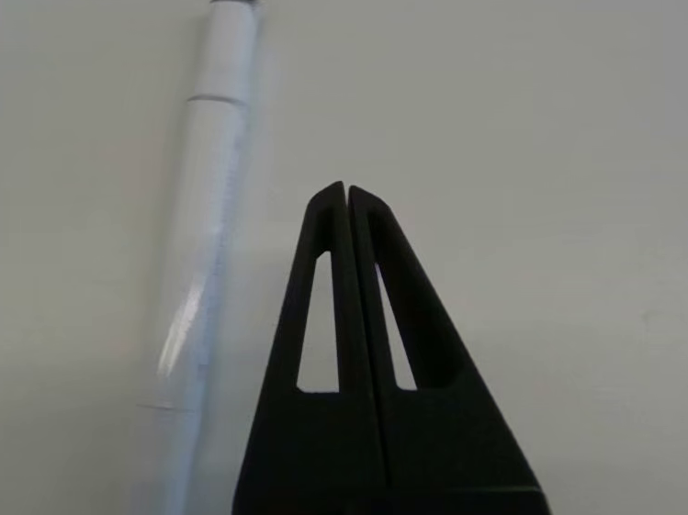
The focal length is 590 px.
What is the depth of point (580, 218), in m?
0.181
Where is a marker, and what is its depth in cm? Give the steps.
Position in the image: (169, 409)
Endpoints: (164, 262), (217, 271)
Apparent size = sqrt((217 - 164)**2 + (271 - 262)**2) = 54 px
True size ~ 1.5 cm
Distance from the camera = focal length * true size / apparent size = 590 * 1.5 / 54 = 16.4 cm
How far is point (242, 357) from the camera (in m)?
0.166
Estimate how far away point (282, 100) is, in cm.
19.0
